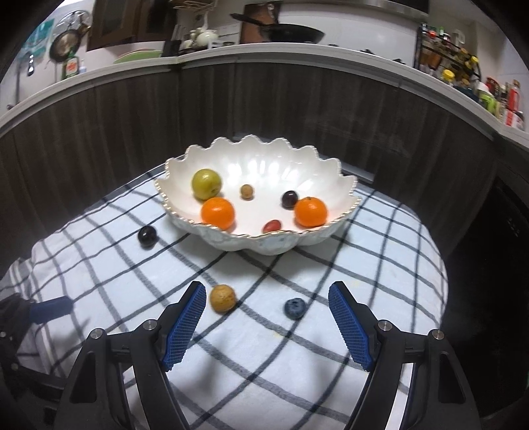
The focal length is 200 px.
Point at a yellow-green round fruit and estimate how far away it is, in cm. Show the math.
Location: (206, 182)
Endpoints: (192, 189), (220, 177)
Apparent span = √((220 - 192)² + (189 - 177)²) = 30 px
Actual span ≈ 4.5 cm
Depth = focal length × actual span / apparent span = 200 × 4.5 / 30 = 30.0 cm
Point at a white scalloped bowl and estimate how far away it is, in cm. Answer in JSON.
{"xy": [274, 167], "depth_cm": 38.0}
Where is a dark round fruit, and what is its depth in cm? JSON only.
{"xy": [294, 308], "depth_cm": 18.0}
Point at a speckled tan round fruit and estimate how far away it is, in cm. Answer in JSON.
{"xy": [223, 299], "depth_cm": 17.5}
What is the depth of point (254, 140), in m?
0.381
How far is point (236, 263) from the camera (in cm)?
23.4
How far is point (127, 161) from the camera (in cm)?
75.5
